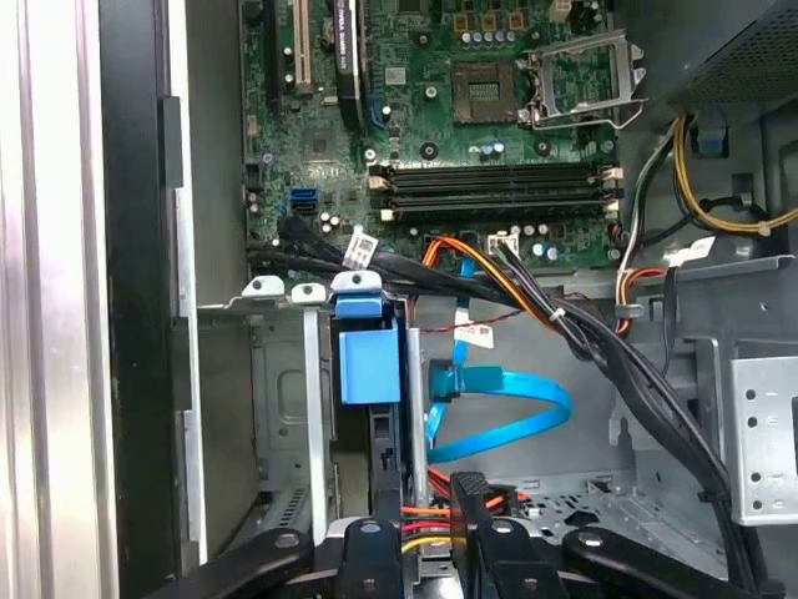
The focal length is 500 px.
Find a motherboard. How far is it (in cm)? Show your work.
Position in the image: (389, 124)
Opposite edges: (245, 136), (615, 136)
Size in the image = 615 - 245 = 370 px
Real size ≈ 24.3 cm
Depth = focal length · real size / size in the image = 500 · 24.3 / 370 = 32.8 cm
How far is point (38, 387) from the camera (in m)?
0.334
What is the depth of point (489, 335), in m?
0.283
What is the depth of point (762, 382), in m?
0.178
